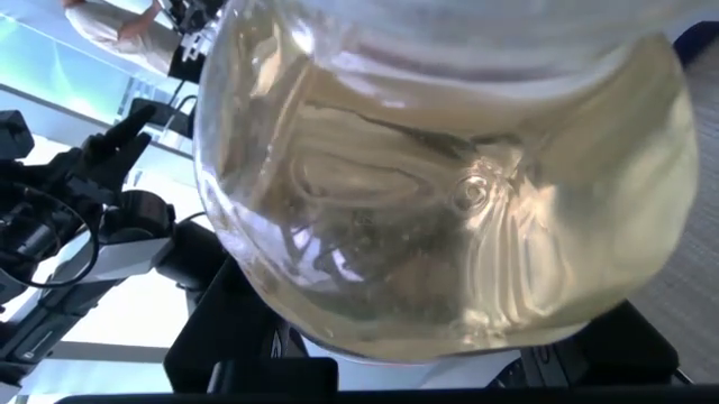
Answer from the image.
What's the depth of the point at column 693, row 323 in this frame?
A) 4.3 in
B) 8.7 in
B
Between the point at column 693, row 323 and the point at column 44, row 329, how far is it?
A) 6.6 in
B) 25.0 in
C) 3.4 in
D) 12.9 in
B
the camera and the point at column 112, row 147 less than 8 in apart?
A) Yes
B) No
B
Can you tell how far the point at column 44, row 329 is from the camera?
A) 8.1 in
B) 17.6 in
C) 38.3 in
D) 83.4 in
B
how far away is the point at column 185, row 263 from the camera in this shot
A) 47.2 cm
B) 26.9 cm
A
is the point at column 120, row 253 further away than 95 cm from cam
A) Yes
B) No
B
